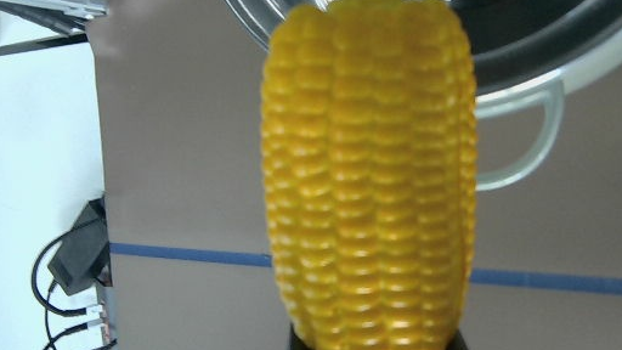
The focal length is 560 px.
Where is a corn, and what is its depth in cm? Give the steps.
Position in the image: (369, 137)
Opposite edges: (266, 213), (473, 213)
Size in the image = 473 - 266 = 207 px
Physical size: about 4.9 cm
Depth = focal length * physical size / size in the image = 560 * 4.9 / 207 = 13.3 cm
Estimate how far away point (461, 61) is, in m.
0.128
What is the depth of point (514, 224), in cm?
36.2
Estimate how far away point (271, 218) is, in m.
0.132
